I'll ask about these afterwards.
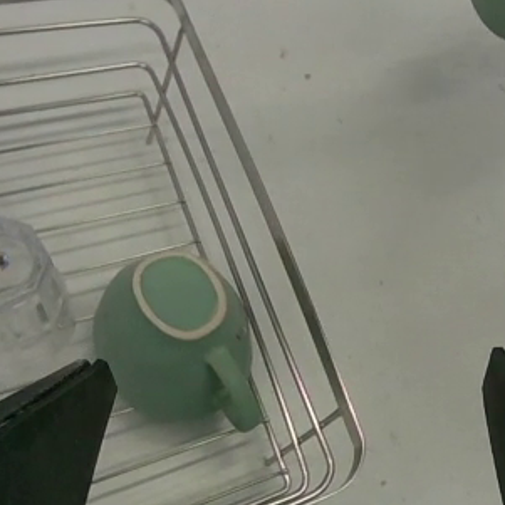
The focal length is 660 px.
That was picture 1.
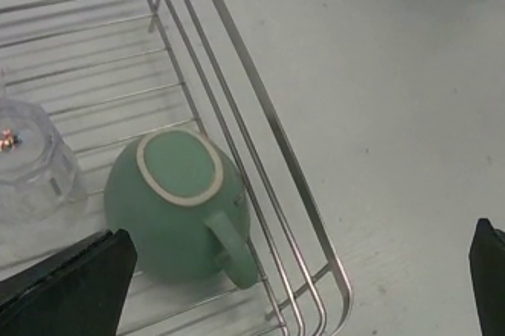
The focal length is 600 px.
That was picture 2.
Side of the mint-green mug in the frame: left.
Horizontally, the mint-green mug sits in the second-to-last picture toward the left.
